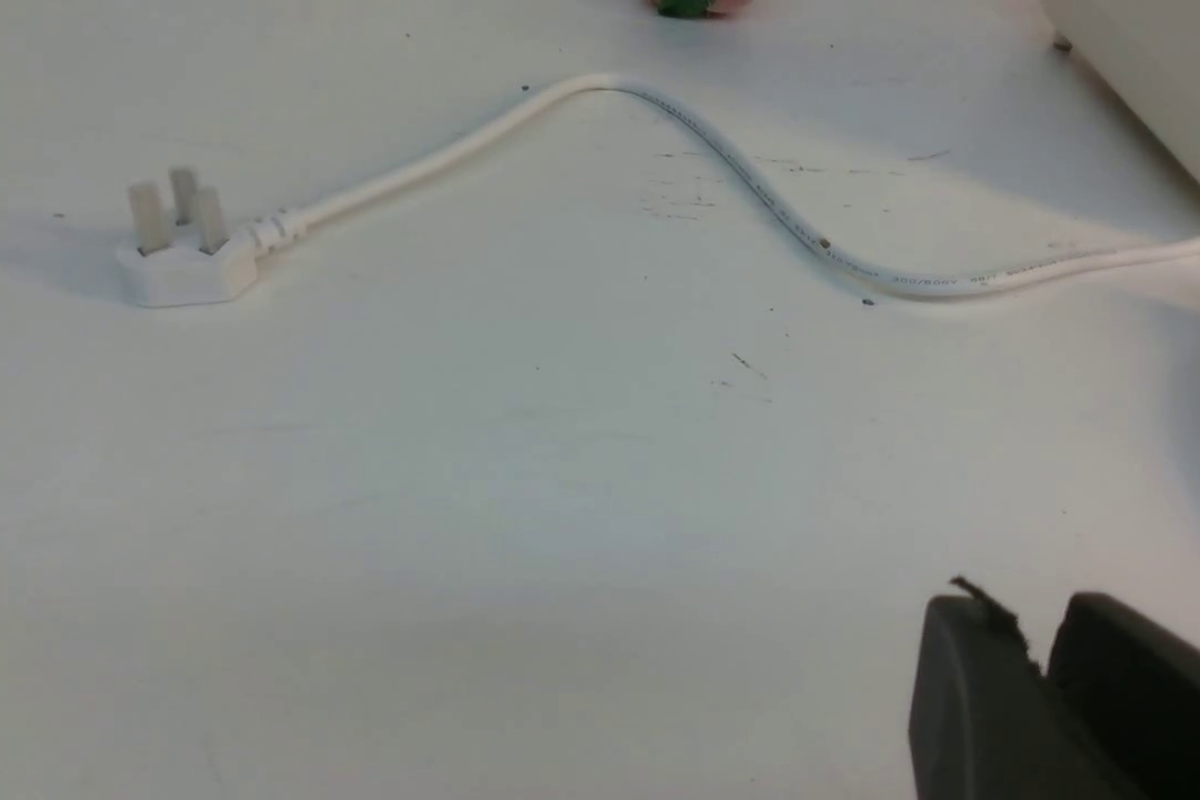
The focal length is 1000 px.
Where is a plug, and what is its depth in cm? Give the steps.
Position in the image: (188, 265)
Edge pixels: (130, 204), (232, 298)
Span in pixels = sqrt((232 - 130)**2 + (298 - 204)**2) = 139 px
Real span ~ 3.9 cm
Depth = focal length * real span / span in pixels = 1000 * 3.9 / 139 = 28.1 cm
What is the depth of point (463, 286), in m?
0.32
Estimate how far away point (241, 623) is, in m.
0.22
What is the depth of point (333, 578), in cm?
23.4
